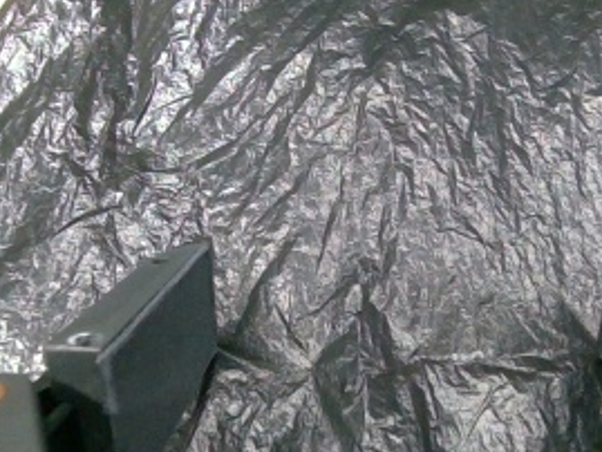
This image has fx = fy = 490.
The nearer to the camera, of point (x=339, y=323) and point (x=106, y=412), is point (x=106, y=412).
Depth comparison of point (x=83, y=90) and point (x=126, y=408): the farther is point (x=83, y=90).
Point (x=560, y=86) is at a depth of 15.1 cm.
